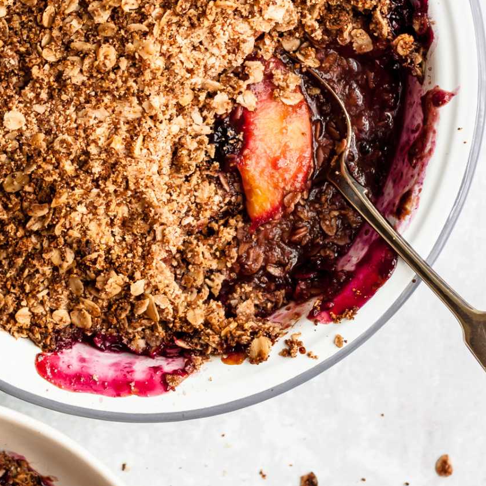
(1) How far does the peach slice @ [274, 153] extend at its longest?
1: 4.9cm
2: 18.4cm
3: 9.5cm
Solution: 1
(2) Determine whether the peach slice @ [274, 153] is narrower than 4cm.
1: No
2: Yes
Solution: 2
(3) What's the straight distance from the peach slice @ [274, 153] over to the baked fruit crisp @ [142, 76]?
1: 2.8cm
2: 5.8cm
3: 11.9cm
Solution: 2
